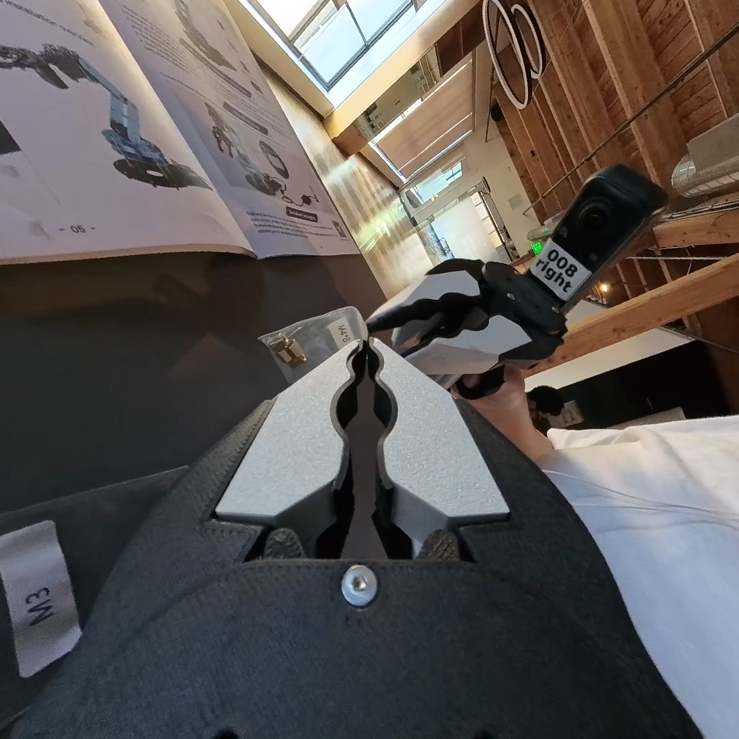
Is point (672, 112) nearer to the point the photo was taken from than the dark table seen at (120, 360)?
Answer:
no
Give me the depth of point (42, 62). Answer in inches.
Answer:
Estimated at 4.5 in.
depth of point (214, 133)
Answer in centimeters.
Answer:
Close to 21.2 cm.
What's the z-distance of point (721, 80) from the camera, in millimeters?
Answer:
Around 2220 mm.
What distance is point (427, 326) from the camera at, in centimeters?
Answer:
Around 21.8 cm.
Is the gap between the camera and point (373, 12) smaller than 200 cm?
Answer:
no
